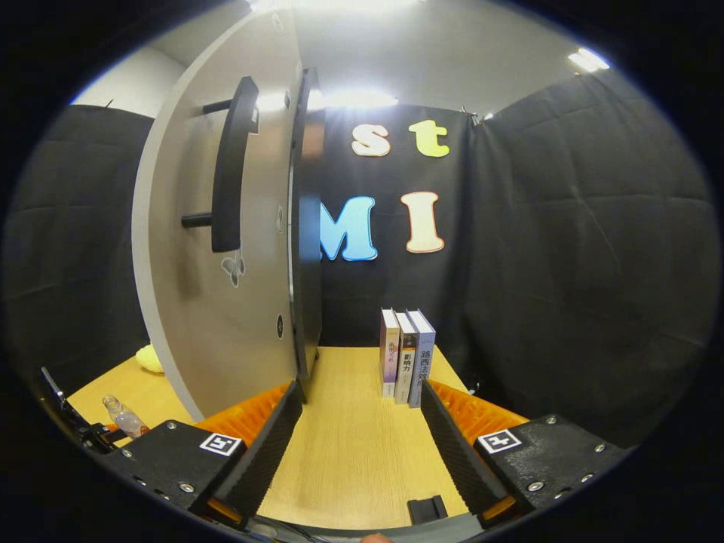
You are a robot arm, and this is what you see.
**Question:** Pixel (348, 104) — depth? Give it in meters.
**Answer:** 1.04

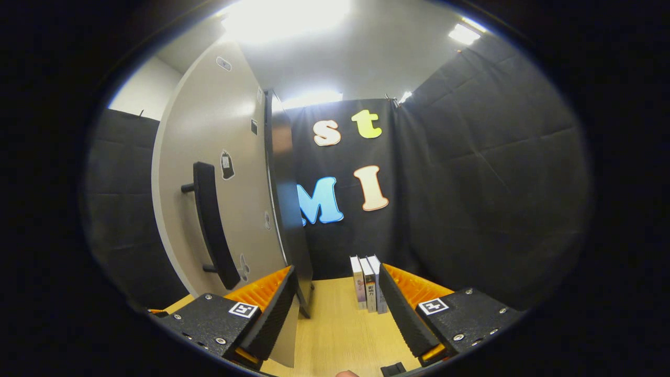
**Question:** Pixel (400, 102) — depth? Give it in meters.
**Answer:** 1.05

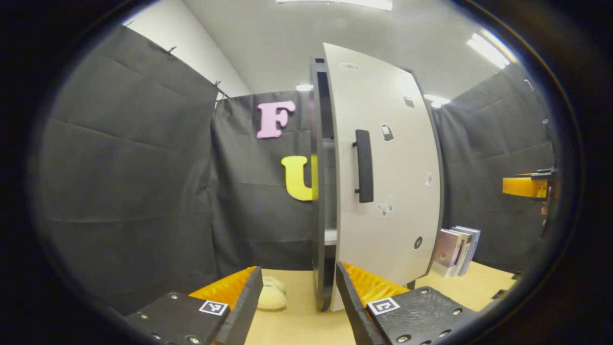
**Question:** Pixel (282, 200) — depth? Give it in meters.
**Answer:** 1.10

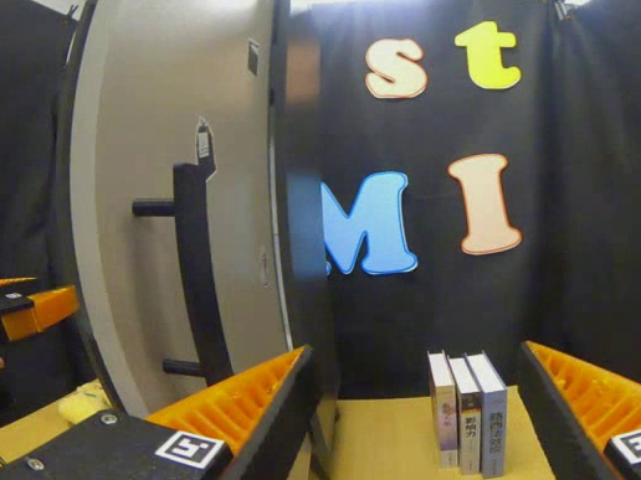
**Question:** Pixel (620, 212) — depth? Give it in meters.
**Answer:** 0.73

